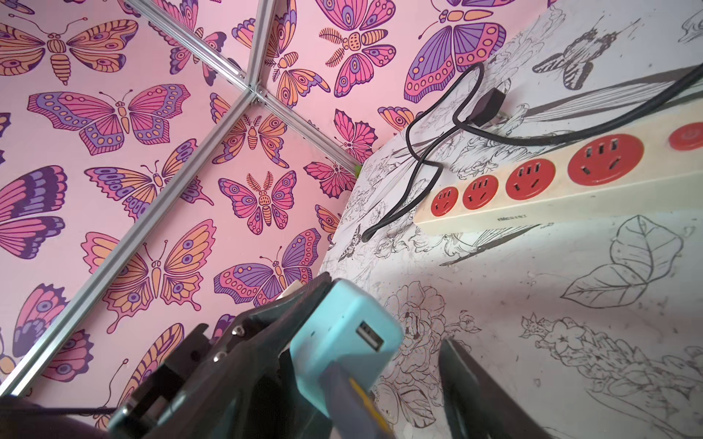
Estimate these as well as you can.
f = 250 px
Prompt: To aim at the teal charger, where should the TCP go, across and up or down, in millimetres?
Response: 1 mm to the right / 11 mm up

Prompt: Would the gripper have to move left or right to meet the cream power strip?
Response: right

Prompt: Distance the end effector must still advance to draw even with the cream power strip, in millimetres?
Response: 81 mm

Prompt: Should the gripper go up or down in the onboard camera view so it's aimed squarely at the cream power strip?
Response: up

